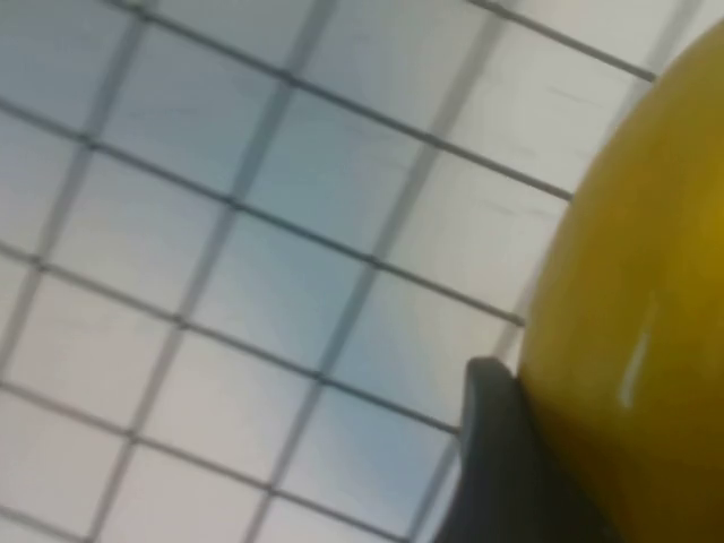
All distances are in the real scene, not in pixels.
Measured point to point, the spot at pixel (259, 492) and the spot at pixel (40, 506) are 3 in apart.
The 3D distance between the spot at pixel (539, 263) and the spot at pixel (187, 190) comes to 4 in.
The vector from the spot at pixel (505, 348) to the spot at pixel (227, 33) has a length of 5 in.
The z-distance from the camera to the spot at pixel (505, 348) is 8 in.
